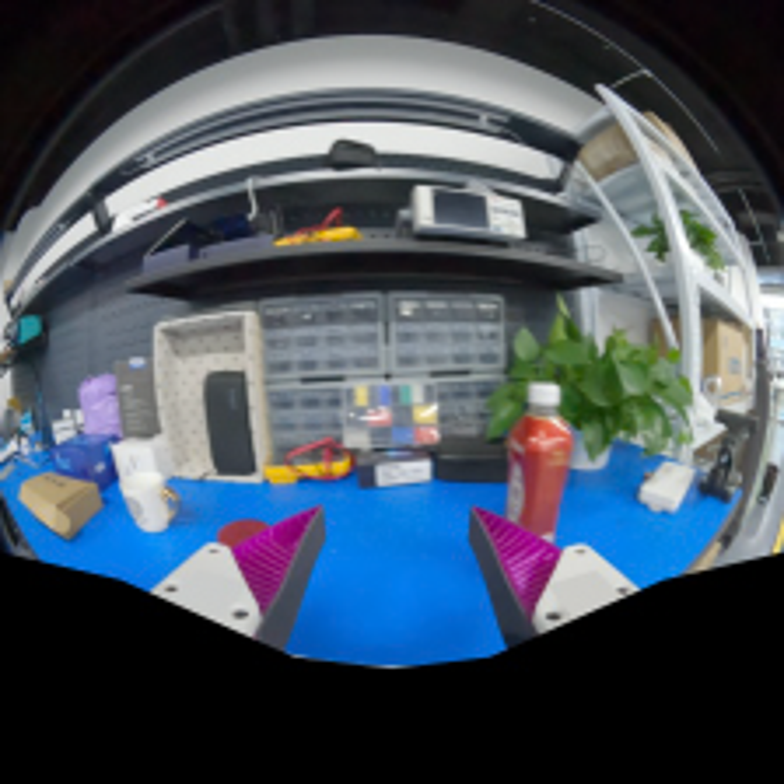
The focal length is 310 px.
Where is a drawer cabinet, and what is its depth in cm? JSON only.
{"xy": [379, 362], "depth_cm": 65.8}
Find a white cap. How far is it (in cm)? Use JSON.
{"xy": [544, 397], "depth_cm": 26.6}
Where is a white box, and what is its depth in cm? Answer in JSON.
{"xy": [404, 467], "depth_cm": 56.5}
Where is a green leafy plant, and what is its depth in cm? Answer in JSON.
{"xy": [624, 379], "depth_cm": 33.6}
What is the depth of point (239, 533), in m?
0.373
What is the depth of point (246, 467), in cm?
57.1
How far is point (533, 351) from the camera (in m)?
0.553
